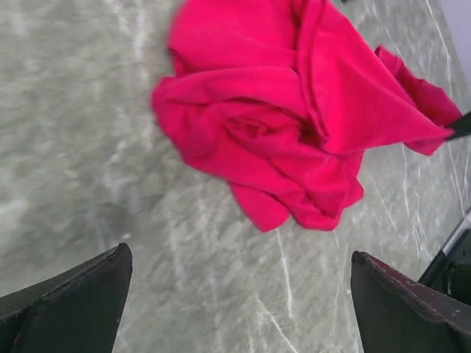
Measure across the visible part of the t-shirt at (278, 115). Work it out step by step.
Real span ≈ 17.7 cm
Endpoints: (227, 181), (352, 23)
Span in pixels = √((352 − 227)² + (181 − 23)²) = 201 px
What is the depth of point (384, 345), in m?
0.110
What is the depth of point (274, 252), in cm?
36.2
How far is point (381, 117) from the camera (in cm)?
30.0
